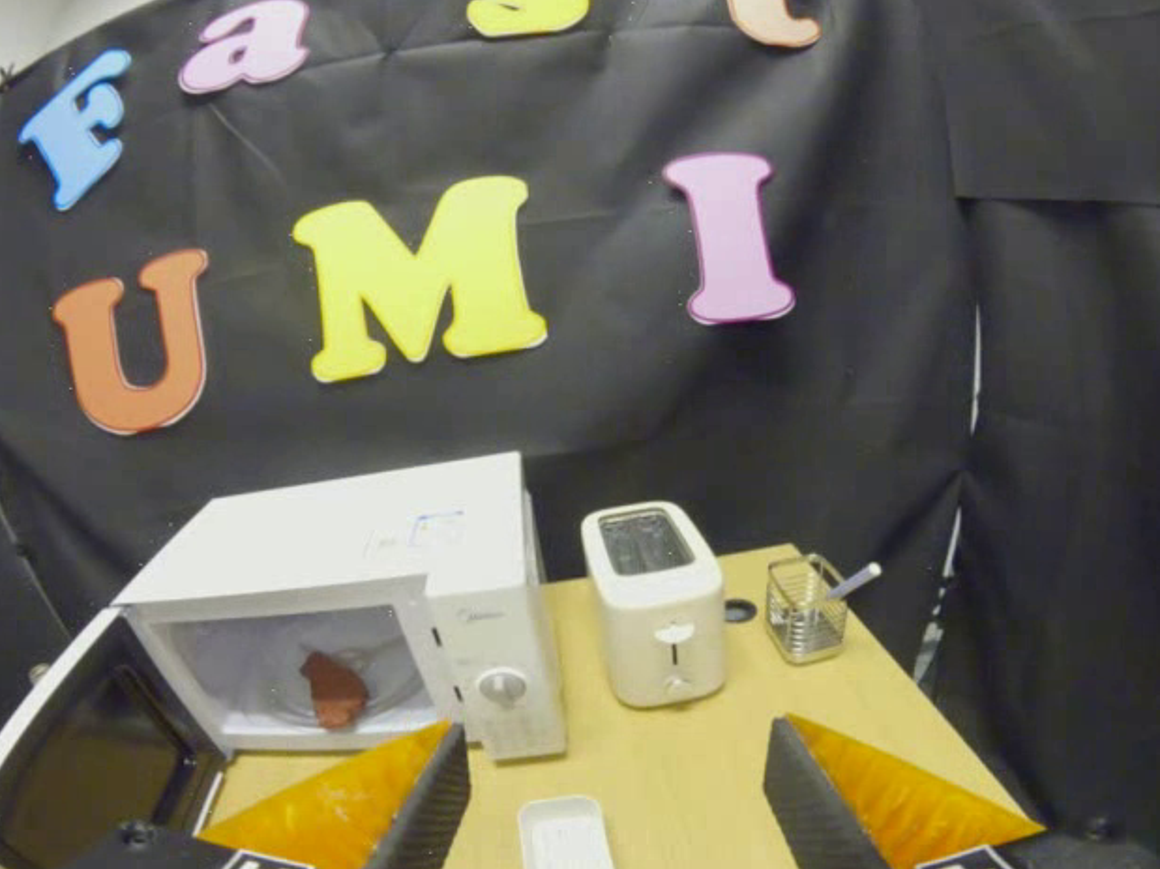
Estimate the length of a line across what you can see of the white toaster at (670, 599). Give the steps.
Actual span ≈ 11.8 cm
Edges: (601, 613), (721, 590)
Span in the image = √((721 − 601)² + (613 − 590)²) = 122 px
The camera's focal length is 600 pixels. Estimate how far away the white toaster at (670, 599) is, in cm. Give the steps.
Distance = focal length × actual span / span in the image = 600 × 11.8 / 122 = 58.0 cm
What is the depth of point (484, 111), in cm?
71.5
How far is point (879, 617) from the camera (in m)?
1.121
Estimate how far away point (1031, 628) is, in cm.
86.9
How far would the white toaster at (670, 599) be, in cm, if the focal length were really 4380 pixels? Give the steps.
Distance = focal length × actual span / span in the image = 4380 × 11.8 / 122 = 423.6 cm
